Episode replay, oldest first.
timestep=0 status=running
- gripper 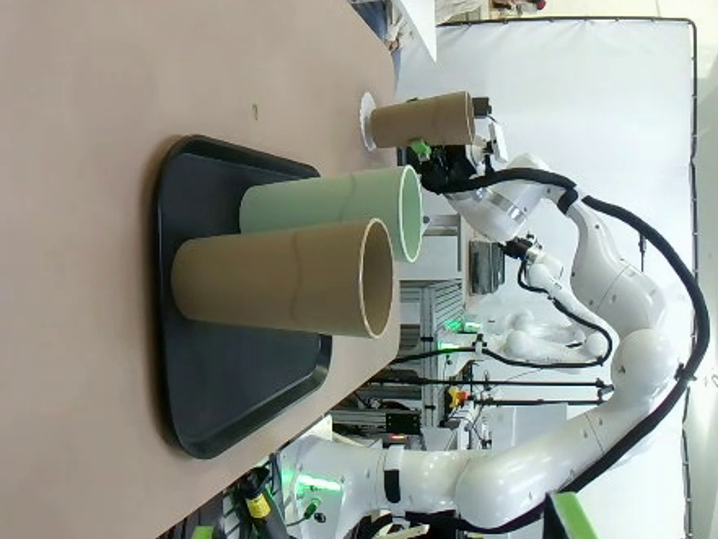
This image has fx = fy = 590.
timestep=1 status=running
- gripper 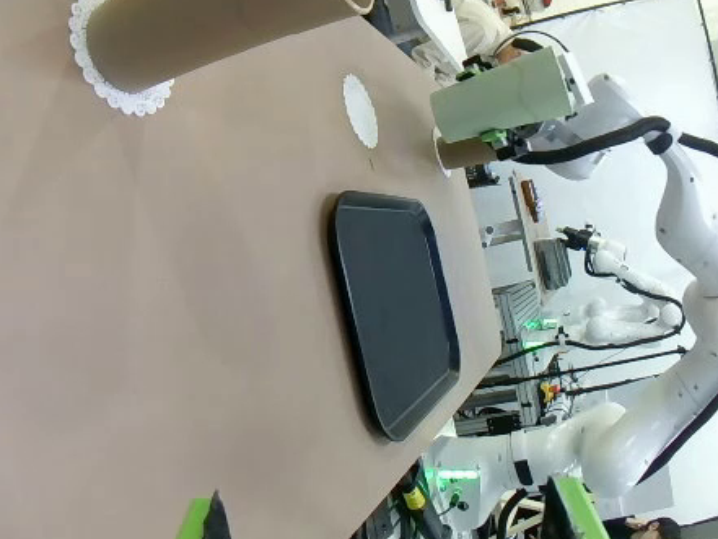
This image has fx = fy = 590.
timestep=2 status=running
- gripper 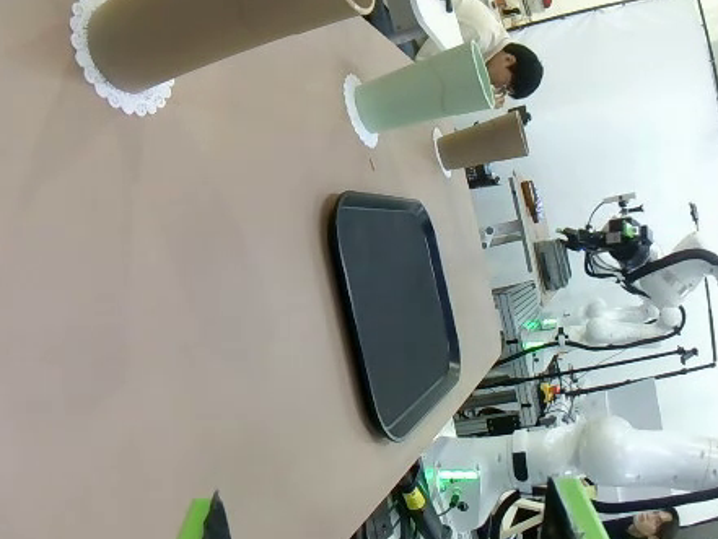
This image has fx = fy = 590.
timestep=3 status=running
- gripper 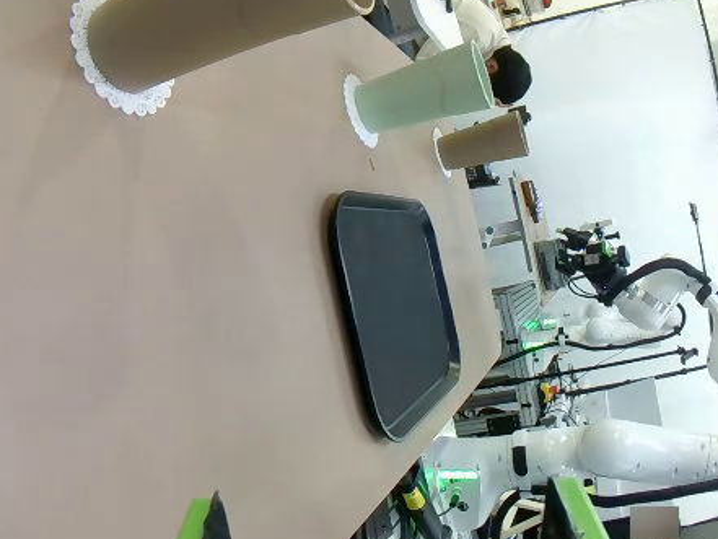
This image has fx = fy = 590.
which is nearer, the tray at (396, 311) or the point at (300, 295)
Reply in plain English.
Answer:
Of the tray at (396, 311) and the point at (300, 295), nearest the camera position is the point at (300, 295).
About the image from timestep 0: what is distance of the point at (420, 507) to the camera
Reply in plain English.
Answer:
In camera coordinates, the point at (420, 507) has a depth of 0.896 m.
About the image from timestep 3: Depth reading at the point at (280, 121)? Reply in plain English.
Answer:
The distance between the lens and the point at (280, 121) is 0.531 m.
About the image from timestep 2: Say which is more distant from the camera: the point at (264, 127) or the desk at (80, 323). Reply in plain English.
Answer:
Of the point at (264, 127) and the desk at (80, 323), the more distant from the viewpoint is the point at (264, 127).
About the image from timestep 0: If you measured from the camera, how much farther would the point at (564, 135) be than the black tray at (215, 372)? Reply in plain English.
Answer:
How much farther the point at (564, 135) is than the black tray at (215, 372) from the camera: 2.332 m.
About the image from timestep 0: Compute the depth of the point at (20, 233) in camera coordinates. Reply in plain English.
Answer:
The point at (20, 233) lies at roughly 0.295 m from the camera.
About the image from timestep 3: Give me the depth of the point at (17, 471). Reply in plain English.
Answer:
The point at (17, 471) sits 0.219 m from the camera.
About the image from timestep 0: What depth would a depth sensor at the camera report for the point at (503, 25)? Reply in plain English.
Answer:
The distance between the lens and the point at (503, 25) is 2.874 m.
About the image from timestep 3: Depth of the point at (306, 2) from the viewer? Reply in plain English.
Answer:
Judging by eye, the point at (306, 2) is 0.273 m from the camera.
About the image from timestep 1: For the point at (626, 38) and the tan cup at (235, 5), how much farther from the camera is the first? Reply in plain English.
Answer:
Measured from the camera, the point at (626, 38) sits behind the tan cup at (235, 5) by 2.464 m.
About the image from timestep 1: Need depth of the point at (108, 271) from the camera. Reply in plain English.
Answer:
The distance from the camera to the point at (108, 271) is 0.302 m.
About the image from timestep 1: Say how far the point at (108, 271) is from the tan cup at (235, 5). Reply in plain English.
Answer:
A straight line from the point at (108, 271) to the tan cup at (235, 5) would be 0.154 m long.
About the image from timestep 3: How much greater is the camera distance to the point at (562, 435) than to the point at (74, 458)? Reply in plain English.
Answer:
How much farther the point at (562, 435) is than the point at (74, 458) from the camera: 0.743 m.
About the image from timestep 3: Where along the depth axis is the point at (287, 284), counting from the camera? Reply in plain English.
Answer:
The camera sees the point at (287, 284) at a depth of 0.481 m.
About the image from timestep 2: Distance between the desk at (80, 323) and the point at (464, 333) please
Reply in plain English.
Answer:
The estimated distance from the point at (464, 333) to the desk at (80, 323) is 0.796 m.
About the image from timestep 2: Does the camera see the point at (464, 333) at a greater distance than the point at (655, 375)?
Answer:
Nope.
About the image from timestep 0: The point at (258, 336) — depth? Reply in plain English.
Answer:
The point at (258, 336) is at a depth of 0.569 m.
